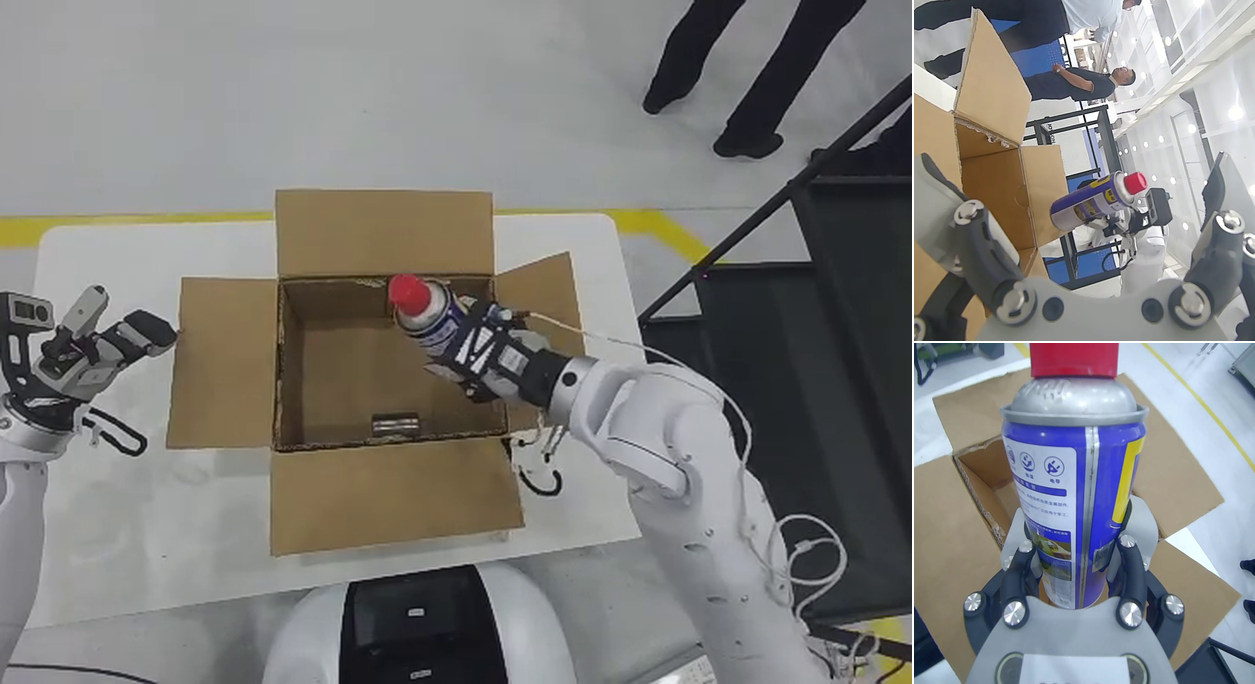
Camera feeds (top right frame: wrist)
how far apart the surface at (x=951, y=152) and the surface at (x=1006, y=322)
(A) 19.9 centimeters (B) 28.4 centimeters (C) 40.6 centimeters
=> A
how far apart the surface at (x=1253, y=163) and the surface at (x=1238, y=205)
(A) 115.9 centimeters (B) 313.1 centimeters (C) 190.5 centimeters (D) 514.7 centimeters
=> D
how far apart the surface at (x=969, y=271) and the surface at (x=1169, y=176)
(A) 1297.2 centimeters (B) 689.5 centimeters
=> B
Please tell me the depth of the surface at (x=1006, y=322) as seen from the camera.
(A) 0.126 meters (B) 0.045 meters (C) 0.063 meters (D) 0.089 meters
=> C
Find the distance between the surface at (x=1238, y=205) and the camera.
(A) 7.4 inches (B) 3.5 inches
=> B
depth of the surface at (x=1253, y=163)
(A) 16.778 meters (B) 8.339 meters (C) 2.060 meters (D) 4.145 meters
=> D
